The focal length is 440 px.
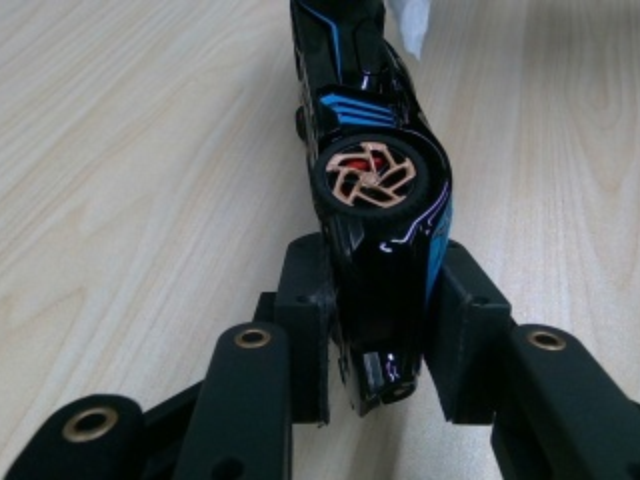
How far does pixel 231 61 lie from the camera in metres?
0.216

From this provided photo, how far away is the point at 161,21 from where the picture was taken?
24.0 centimetres

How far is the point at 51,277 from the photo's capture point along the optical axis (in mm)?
147

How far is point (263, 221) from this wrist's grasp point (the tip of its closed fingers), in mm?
58

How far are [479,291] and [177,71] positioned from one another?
0.629ft

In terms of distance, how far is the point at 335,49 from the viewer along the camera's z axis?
4.04 inches

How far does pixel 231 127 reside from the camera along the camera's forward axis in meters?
0.187

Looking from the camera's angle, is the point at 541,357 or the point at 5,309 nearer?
the point at 541,357

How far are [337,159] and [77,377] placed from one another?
10.6 cm

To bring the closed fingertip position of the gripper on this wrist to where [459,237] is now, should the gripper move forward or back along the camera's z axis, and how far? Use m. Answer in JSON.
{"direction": "forward", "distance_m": 0.038}

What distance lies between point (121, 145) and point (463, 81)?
0.509 ft

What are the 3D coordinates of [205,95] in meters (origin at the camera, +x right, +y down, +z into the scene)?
(-0.053, -0.066, 0.200)

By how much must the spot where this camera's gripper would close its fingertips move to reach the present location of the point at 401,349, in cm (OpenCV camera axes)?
(0.2, 1.4, -2.9)

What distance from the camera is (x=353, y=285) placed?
77 millimetres

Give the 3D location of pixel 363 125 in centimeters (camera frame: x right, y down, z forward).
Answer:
(0.9, -2.4, 9.0)

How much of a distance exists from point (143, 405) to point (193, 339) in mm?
22

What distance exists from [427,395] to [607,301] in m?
0.067

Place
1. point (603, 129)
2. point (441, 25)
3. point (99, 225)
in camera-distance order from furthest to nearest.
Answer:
1. point (441, 25)
2. point (603, 129)
3. point (99, 225)

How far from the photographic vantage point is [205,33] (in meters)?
0.232

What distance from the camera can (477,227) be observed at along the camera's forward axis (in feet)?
0.501

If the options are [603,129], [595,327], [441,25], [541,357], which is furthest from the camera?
[441,25]

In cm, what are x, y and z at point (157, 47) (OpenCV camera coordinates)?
(-8.3, -9.9, 22.4)

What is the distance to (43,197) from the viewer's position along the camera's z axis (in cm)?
16.8

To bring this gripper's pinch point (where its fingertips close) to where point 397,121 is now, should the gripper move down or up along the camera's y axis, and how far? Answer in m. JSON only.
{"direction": "up", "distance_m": 0.032}

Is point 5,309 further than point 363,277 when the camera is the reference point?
Yes

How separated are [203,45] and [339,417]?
7.66 inches

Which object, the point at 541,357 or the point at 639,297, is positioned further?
the point at 639,297
